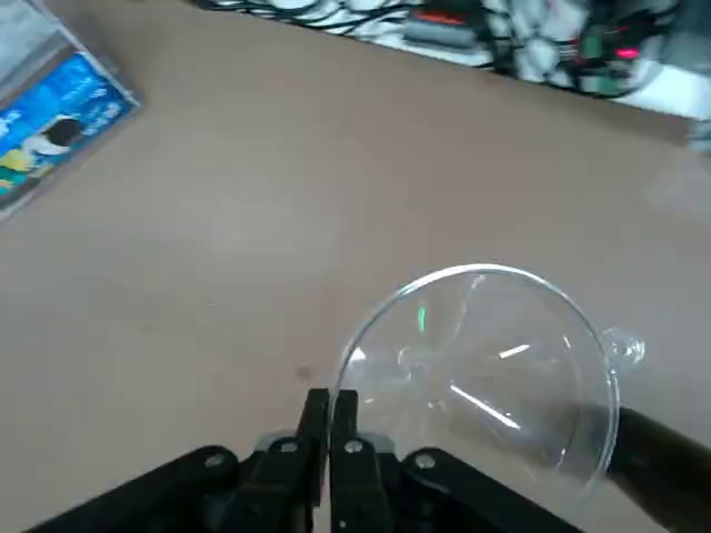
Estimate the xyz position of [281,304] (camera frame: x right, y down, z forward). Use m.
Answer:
(-0.100, 0.043, 0.573)

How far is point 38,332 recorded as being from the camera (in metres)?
0.613

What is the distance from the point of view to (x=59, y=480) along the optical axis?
59.7 cm

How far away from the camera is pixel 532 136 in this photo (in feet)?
1.793

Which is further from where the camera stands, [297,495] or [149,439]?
[149,439]

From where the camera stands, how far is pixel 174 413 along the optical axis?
0.582 m

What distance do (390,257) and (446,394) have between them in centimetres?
38.3

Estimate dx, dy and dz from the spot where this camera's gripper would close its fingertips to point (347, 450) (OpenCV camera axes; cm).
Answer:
(0.6, -0.5, -4.7)

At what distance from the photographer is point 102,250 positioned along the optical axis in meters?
0.608

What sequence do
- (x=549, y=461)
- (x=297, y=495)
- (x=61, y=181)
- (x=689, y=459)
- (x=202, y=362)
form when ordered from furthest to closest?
(x=61, y=181) → (x=202, y=362) → (x=689, y=459) → (x=549, y=461) → (x=297, y=495)

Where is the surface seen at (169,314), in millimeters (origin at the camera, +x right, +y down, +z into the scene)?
(-258, 58, 591)

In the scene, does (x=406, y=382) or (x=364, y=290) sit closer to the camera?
(x=406, y=382)

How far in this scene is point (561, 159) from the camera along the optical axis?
0.541 metres

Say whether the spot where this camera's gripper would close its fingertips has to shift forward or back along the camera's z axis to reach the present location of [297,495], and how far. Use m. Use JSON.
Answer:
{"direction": "back", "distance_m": 0.057}

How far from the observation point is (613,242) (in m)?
0.529

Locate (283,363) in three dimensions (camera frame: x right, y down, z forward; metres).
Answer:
(-0.097, 0.120, 0.569)

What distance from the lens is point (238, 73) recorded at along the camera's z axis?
59.7 cm

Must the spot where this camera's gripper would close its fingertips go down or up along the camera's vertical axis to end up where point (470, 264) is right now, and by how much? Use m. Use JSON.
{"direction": "up", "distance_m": 0.061}

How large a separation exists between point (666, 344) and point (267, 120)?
0.582 metres

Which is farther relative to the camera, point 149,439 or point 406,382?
point 149,439

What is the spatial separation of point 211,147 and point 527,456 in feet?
1.836

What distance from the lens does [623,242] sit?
52.7 centimetres

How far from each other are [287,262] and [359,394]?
41.8 cm

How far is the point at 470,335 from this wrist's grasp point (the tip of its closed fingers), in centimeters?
6.8

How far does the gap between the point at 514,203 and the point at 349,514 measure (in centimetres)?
52.6

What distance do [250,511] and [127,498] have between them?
32 millimetres

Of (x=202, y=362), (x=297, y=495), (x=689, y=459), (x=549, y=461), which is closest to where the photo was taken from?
(x=297, y=495)
